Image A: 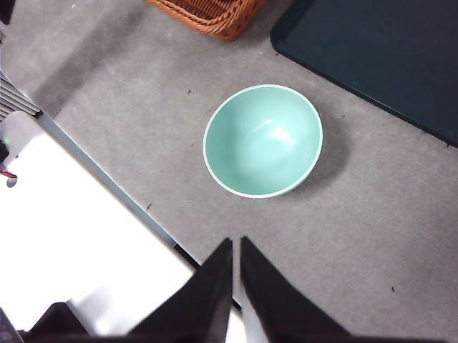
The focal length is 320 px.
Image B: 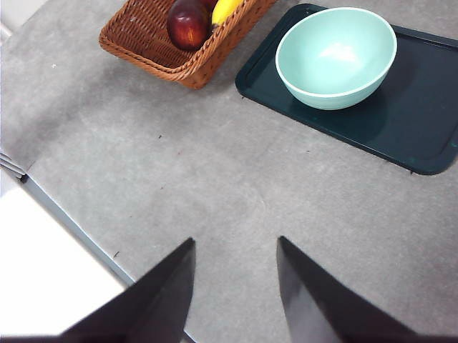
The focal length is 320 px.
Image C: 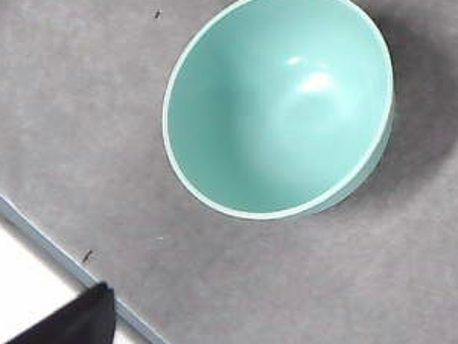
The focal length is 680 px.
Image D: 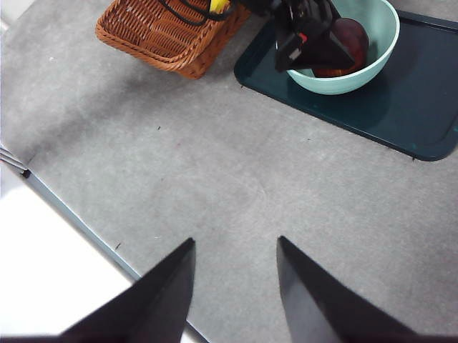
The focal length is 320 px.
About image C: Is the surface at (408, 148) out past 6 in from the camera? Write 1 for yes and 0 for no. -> 1
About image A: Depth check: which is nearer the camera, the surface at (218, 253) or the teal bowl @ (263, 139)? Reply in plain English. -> That would be the surface at (218, 253).
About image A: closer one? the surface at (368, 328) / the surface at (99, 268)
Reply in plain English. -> The surface at (368, 328) is in front.
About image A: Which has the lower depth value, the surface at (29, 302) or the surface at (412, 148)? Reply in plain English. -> Looks like the surface at (412, 148).
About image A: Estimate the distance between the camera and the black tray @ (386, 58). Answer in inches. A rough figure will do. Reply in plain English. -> 14 in from the camera.
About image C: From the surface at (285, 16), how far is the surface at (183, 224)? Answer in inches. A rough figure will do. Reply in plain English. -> Around 5 in.
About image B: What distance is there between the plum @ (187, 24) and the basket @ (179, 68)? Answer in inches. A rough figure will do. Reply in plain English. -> That's roughly 3 in.
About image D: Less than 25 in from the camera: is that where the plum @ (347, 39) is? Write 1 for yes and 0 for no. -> 1
